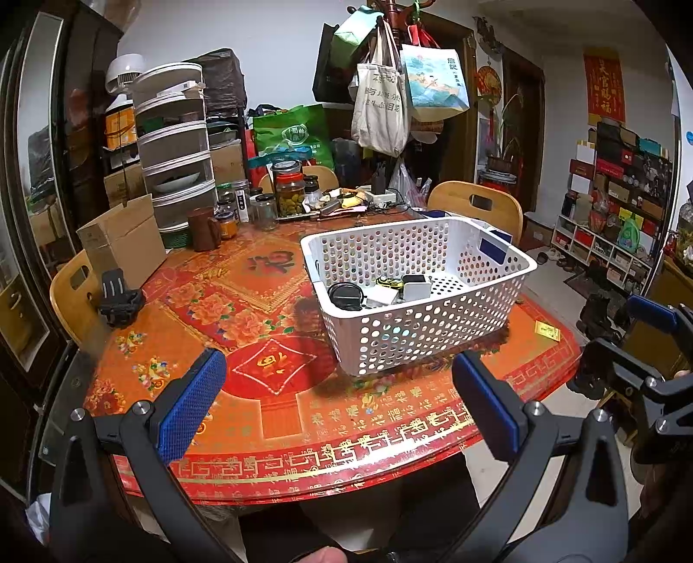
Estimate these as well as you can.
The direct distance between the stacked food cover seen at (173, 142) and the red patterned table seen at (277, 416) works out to 0.76 meters.
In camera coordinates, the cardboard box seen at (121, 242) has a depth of 0.47 meters.
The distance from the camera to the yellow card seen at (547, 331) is 0.35 meters.
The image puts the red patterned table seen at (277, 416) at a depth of 0.28 meters.
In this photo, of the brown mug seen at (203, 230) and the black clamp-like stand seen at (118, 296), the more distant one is the brown mug.
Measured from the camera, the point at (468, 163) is 2.12 meters away.
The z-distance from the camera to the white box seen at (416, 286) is 0.41 meters.
